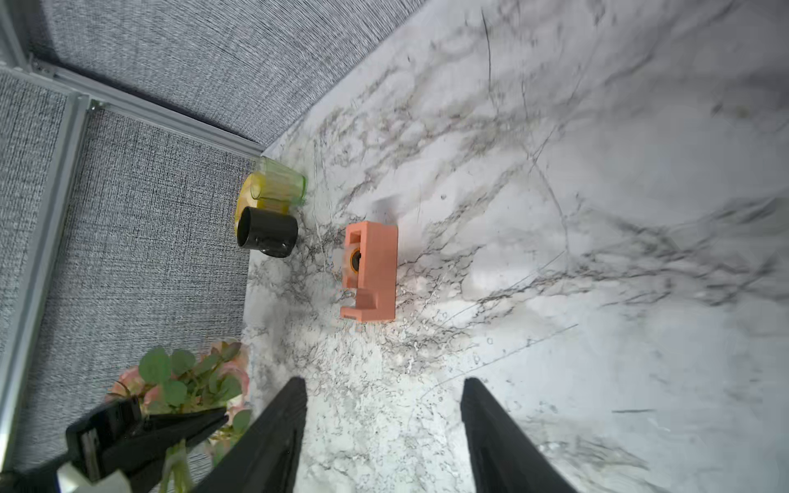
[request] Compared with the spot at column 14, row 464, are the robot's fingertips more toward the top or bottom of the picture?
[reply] top
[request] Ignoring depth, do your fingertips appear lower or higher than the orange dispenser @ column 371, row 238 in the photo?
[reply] lower
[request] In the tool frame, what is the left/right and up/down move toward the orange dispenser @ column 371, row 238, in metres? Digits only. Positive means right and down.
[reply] [-0.020, 0.066]
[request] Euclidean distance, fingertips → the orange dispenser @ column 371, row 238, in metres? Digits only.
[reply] 0.257
